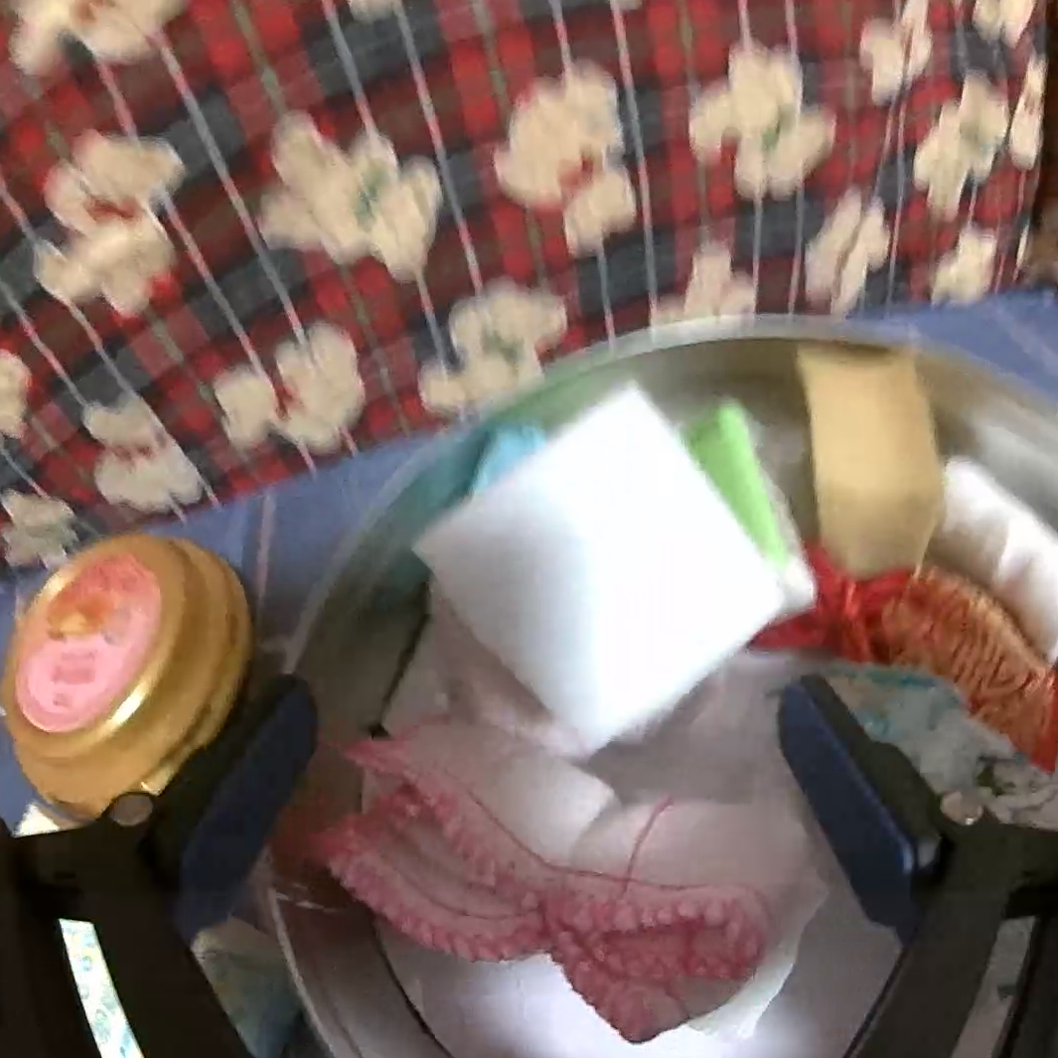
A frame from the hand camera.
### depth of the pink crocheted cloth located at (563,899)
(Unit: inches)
4.1

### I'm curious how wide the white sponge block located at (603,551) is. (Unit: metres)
0.055

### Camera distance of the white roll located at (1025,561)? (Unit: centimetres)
14.6

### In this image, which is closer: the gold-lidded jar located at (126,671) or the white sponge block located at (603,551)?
white sponge block

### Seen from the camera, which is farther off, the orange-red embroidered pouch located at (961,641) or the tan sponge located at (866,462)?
tan sponge

